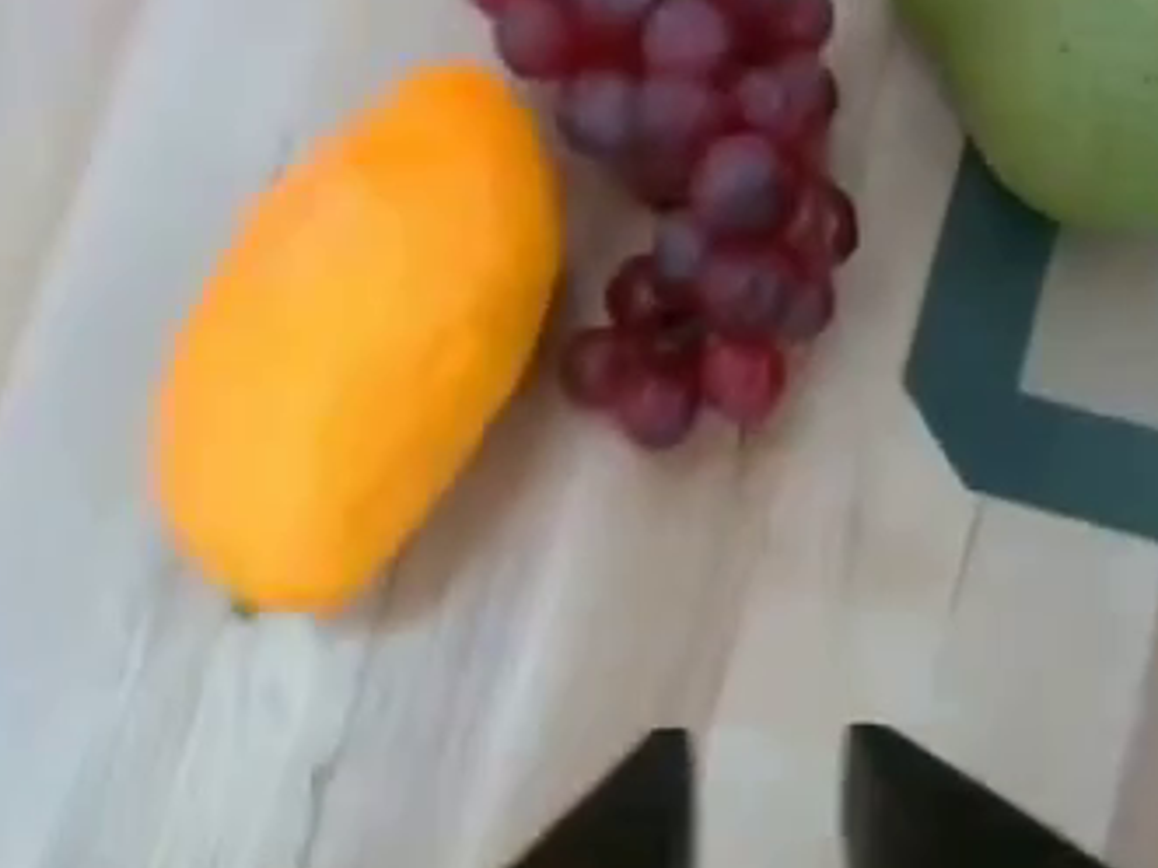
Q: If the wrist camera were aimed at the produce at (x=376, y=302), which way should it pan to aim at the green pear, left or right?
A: right
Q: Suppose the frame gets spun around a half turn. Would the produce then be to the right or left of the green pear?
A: right
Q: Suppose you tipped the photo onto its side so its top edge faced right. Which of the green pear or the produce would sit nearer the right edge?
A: the green pear
